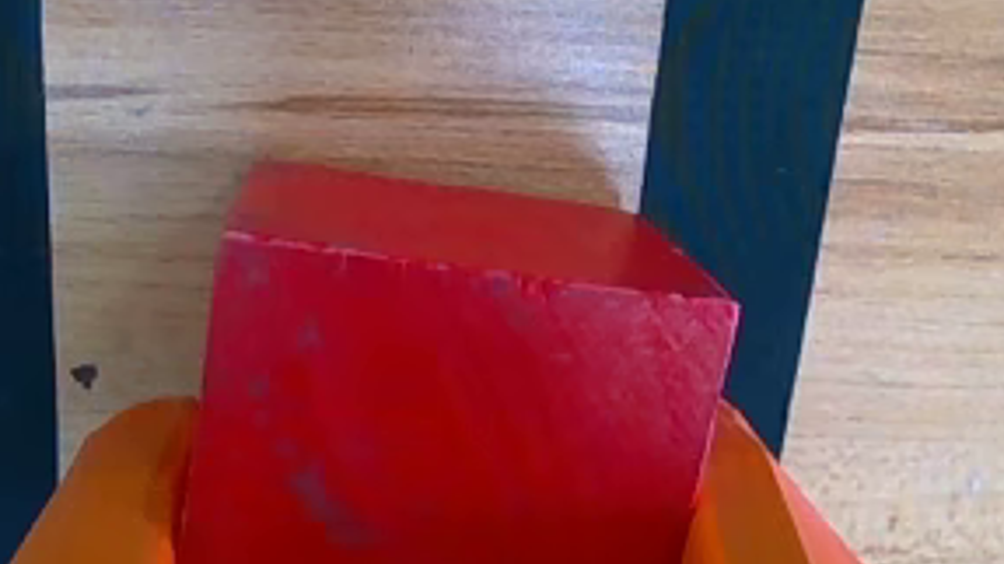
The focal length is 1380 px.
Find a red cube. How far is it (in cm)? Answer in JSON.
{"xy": [460, 387], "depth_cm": 10.4}
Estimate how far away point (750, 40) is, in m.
0.139
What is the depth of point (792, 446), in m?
0.155
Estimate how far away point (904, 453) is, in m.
0.156
